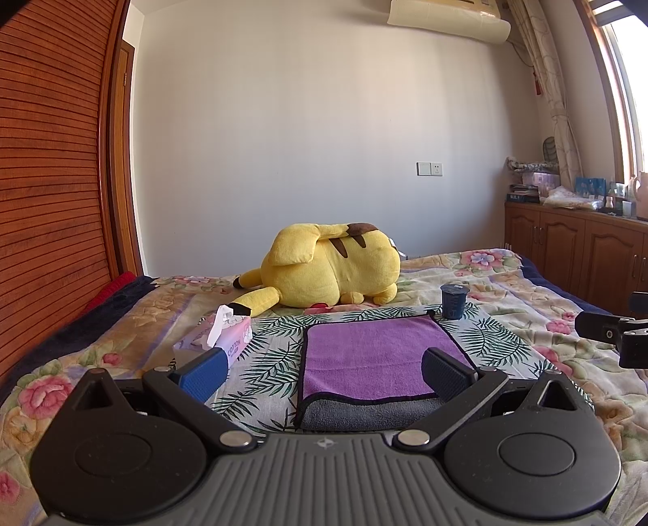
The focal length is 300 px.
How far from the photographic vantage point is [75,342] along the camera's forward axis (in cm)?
46.8

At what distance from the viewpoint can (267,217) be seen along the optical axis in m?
1.72

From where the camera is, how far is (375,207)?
173.3cm

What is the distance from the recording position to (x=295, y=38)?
1402 millimetres

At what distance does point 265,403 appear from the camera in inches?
14.97

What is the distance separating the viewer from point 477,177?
5.557 feet

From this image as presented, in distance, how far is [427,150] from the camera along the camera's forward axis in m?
1.64

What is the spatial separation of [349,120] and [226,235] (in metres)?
1.00

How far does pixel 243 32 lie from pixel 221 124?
0.66 meters

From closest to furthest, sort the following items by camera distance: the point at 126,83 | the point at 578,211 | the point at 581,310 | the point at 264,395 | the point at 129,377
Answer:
the point at 264,395
the point at 129,377
the point at 581,310
the point at 578,211
the point at 126,83

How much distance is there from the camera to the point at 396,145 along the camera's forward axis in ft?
5.36

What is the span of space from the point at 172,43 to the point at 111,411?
7.439ft

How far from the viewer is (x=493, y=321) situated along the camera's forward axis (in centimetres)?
58.9

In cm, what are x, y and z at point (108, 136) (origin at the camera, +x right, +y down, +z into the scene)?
(-69.0, -45.7, 68.5)

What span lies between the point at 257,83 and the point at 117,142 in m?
0.93

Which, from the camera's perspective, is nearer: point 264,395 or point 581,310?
point 264,395

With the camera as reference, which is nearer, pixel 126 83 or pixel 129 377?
pixel 129 377

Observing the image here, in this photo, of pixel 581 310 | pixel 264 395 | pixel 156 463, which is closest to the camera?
pixel 156 463

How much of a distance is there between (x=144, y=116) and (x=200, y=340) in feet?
6.00

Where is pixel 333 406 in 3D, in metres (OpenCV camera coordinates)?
(0.008, 0.152, 0.344)

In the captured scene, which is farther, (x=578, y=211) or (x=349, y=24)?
(x=349, y=24)

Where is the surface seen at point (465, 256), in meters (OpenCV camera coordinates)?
(0.533, -0.091, 1.072)

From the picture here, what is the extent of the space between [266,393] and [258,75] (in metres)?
1.78
